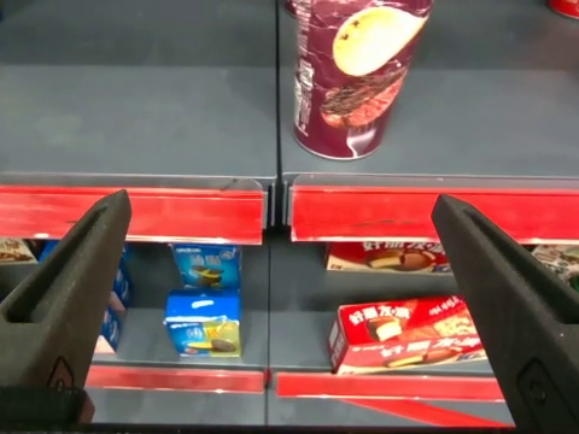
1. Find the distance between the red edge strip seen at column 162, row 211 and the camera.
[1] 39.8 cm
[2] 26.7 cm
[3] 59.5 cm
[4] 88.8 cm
2
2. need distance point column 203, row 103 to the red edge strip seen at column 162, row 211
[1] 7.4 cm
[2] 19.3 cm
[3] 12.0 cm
3
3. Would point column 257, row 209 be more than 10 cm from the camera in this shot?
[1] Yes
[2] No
1
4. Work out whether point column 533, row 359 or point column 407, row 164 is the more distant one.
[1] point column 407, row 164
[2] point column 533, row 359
1
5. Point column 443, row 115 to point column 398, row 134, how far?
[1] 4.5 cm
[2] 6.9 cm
1
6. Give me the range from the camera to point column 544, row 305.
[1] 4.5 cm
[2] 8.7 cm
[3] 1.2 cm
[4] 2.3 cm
2
